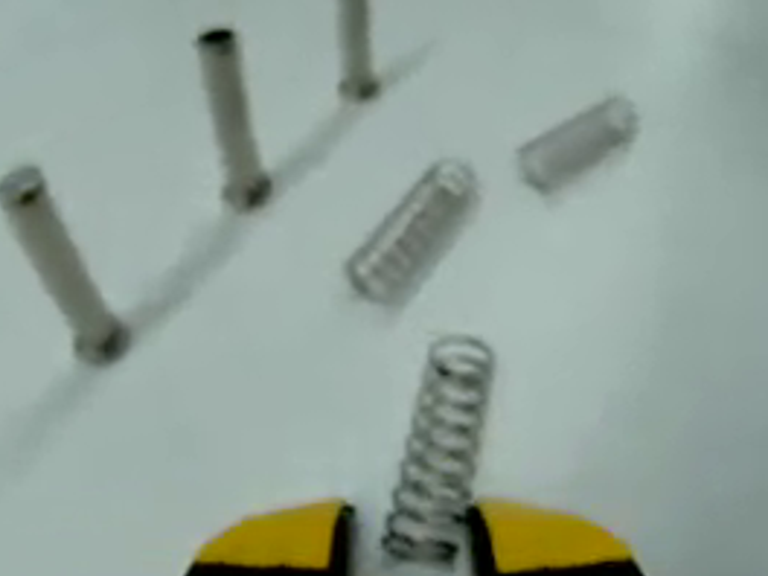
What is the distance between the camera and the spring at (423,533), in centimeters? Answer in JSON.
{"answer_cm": 12}

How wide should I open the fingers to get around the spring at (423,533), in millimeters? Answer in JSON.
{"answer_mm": 16}

